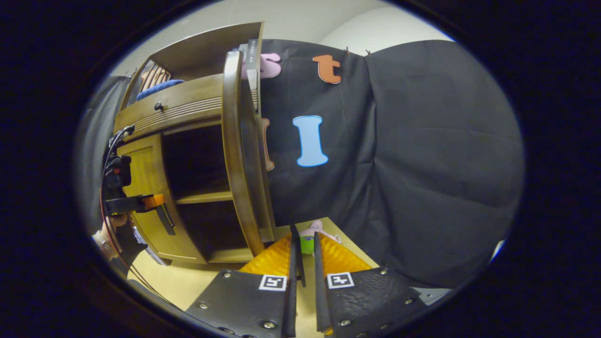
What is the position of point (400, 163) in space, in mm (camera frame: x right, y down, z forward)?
(585, -63, 736)

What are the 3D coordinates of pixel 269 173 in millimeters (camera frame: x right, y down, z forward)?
(-164, 8, 782)

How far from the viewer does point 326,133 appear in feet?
2.638

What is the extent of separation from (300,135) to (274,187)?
345mm

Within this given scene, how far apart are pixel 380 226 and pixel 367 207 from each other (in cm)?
19.9

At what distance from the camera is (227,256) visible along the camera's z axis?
425 millimetres

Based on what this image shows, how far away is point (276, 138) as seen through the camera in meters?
0.755

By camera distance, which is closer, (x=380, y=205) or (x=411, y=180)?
(x=411, y=180)

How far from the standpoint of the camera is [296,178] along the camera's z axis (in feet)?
2.672

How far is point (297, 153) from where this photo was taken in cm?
79.0

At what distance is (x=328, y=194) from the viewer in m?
0.892

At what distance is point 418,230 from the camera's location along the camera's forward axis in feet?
2.035

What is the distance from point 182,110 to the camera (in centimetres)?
24.8

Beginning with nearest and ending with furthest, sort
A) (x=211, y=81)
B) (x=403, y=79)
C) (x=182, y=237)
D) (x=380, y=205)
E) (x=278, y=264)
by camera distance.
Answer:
(x=278, y=264) < (x=211, y=81) < (x=182, y=237) < (x=403, y=79) < (x=380, y=205)

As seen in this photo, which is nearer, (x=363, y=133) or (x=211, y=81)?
(x=211, y=81)

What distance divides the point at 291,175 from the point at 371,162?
0.546m

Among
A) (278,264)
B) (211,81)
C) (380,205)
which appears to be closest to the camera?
(278,264)

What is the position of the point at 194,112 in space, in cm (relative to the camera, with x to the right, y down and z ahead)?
(-24.6, -15.9, 25.9)

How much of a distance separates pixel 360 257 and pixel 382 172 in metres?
0.624

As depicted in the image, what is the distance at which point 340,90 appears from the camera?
2.581ft

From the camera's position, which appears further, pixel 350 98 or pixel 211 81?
pixel 350 98

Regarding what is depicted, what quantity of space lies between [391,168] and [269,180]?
0.728m

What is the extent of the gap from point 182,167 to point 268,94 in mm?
605
